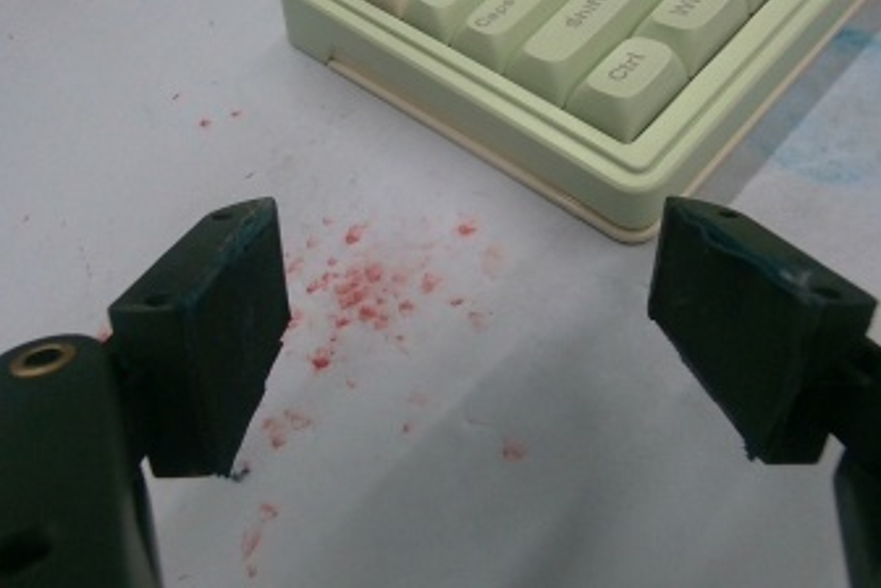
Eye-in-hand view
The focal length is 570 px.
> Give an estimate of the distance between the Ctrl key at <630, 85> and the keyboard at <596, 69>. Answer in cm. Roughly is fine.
~1 centimetre
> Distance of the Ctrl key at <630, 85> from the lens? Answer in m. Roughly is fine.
The Ctrl key at <630, 85> sits about 0.12 metres away.
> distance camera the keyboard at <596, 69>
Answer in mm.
That's 127 millimetres.
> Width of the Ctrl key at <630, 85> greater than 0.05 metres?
no
